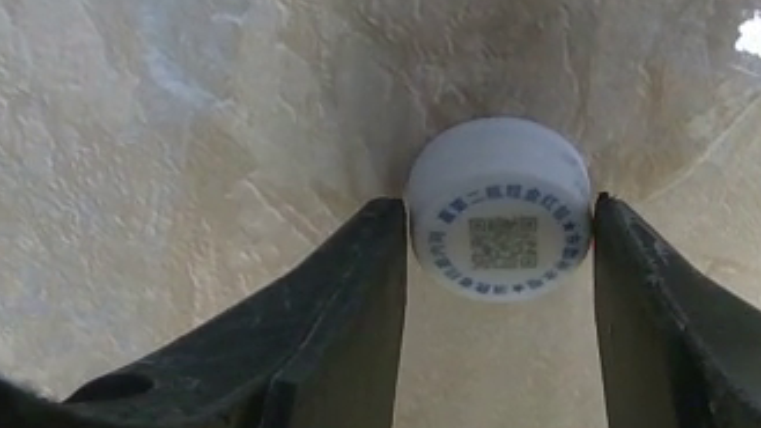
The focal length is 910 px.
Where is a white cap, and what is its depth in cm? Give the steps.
Location: (498, 197)
Edge pixels: (498, 119), (498, 299)
Size in the image = 299 - 119 = 180 px
True size: about 3.0 cm
Depth = focal length * true size / size in the image = 910 * 3.0 / 180 = 15.2 cm
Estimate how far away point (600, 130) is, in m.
0.149
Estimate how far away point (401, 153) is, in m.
0.151
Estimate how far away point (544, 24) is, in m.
0.138
